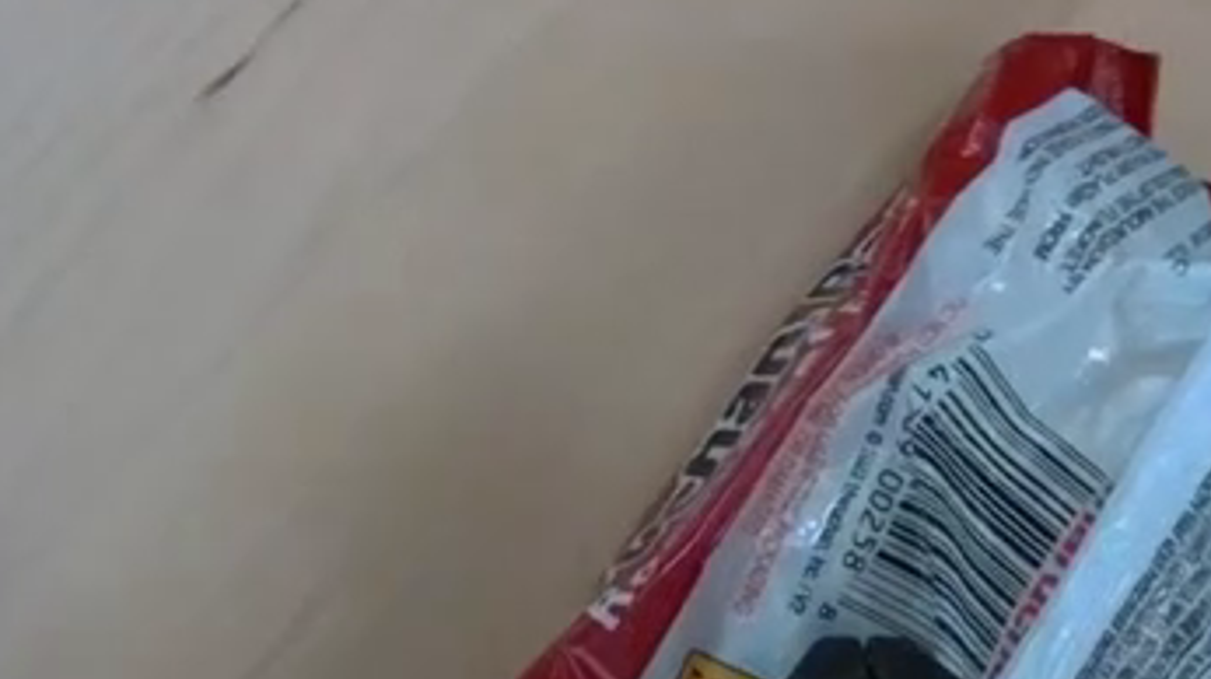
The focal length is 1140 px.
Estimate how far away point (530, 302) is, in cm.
10.9
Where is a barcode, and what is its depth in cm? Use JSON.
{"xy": [1006, 488], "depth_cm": 10.2}
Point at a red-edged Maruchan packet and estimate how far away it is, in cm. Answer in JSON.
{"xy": [1107, 453], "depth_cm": 10.2}
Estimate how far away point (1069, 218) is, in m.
0.103
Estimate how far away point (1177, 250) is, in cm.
10.4
